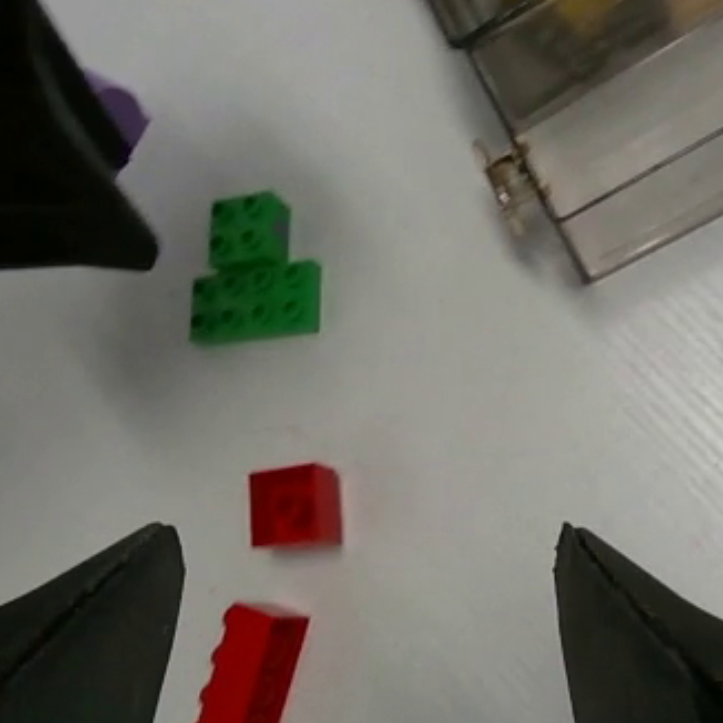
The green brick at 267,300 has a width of 32 millimetres.
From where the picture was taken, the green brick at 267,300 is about 390 millimetres away.
